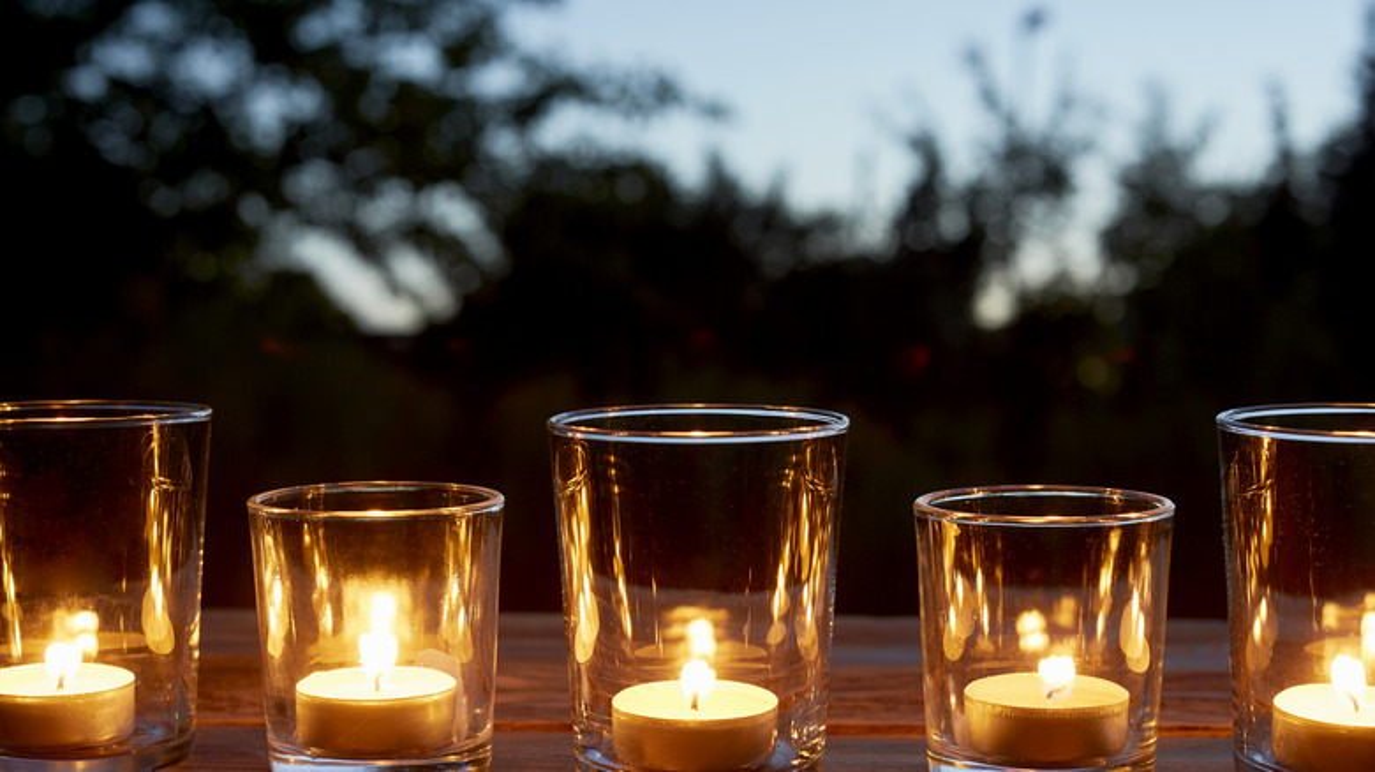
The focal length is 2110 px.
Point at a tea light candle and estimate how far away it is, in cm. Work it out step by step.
Location: (1046, 714)
Edge pixels: (965, 712), (1125, 718)
Size in the image = sqrt((1125 - 965)**2 + (718 - 712)**2) = 160 px
True size ~ 3.7 cm
Depth = focal length * true size / size in the image = 2110 * 3.7 / 160 = 48.8 cm
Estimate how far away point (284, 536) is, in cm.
51.0
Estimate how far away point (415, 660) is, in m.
0.52
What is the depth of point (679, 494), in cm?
49.2
